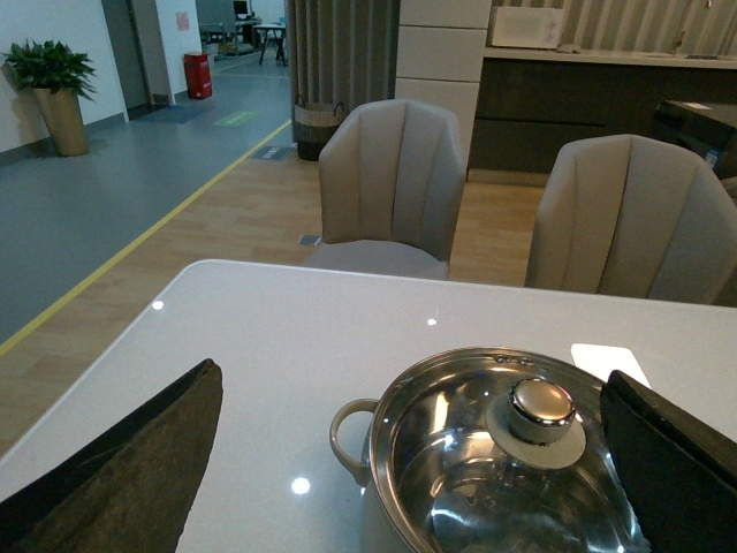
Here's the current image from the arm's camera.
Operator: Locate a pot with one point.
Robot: (395, 467)
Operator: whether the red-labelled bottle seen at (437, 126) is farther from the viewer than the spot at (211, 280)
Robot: I don't see the red-labelled bottle anywhere in the frame.
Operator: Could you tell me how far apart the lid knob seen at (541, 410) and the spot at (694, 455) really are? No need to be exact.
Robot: Approx. 0.25 meters
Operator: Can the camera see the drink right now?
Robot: No
